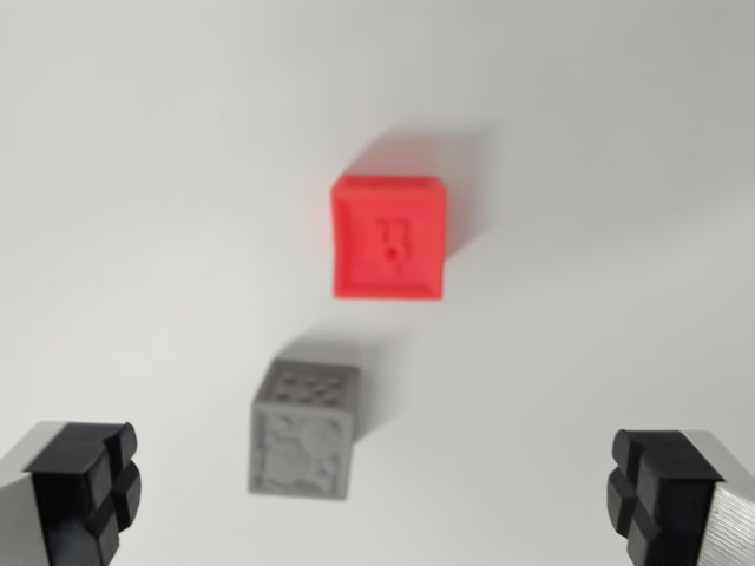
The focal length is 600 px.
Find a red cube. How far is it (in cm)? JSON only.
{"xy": [389, 218], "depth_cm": 28.1}
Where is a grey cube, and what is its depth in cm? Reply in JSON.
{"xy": [304, 401], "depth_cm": 31.8}
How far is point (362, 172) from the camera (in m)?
0.323
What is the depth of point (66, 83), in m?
0.312
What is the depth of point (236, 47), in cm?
30.6
